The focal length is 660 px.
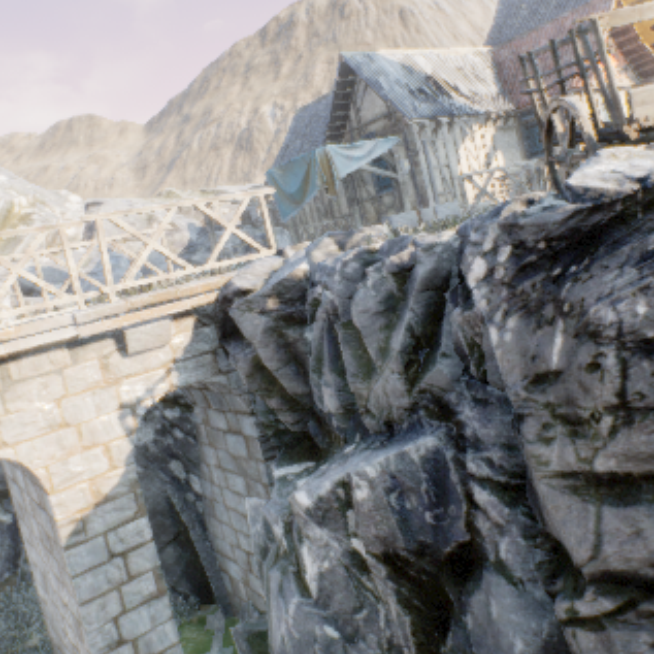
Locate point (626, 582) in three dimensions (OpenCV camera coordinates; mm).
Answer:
(2047, 1730, 4633)

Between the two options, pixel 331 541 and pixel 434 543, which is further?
pixel 331 541

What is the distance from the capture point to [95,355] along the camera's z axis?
8.85m

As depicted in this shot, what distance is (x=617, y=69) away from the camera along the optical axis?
23465 mm

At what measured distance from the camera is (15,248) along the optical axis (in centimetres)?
2621

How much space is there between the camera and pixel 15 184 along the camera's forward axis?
29587 mm

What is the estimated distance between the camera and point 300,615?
7.25 metres

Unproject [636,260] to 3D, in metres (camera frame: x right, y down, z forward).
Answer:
(2.02, -0.45, 4.30)

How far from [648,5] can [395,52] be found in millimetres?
19477

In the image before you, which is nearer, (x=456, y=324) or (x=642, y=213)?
(x=642, y=213)

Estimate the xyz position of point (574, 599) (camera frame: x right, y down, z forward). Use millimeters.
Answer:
(1792, 1950, 4909)

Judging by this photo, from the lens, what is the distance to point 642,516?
446 cm

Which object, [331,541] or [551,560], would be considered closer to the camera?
[551,560]

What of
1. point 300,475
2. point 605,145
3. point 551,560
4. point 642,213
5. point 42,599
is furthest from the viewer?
point 42,599

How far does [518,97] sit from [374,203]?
6.47m

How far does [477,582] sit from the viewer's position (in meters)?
5.77

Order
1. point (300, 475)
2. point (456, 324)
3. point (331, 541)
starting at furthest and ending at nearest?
1. point (300, 475)
2. point (331, 541)
3. point (456, 324)

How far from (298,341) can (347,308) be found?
103 centimetres

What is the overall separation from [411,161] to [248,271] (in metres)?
13.6

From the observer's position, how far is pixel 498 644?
5.56 m

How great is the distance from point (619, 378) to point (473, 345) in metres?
1.60

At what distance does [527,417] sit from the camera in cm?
512

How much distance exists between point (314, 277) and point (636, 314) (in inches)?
180
